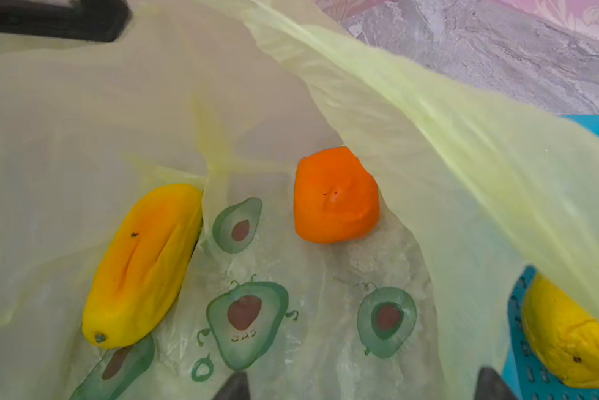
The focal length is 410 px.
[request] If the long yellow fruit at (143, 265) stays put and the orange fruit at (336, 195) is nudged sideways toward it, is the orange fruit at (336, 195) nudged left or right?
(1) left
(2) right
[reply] 1
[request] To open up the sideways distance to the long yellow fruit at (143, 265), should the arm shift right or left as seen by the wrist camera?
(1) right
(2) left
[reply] 1
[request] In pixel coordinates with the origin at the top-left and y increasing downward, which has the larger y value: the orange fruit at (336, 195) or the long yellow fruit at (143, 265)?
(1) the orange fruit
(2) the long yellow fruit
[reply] 2
